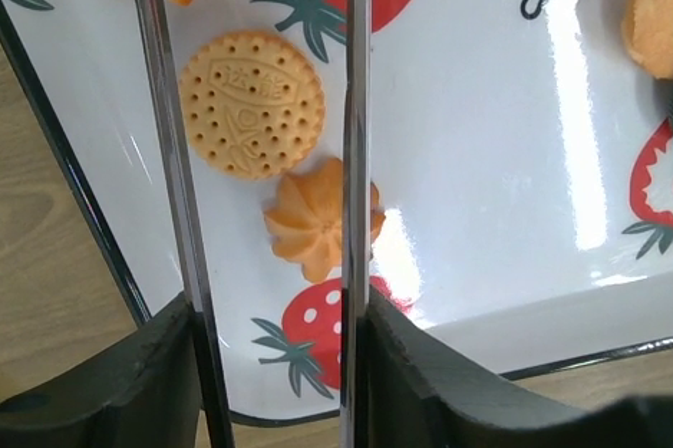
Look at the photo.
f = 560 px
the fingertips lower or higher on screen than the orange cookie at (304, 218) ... Lower
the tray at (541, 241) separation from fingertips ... 0.109 meters
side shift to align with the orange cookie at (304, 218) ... Right 0.009 meters
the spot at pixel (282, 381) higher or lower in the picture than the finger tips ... Lower
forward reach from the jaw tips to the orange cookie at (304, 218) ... 0.046 meters
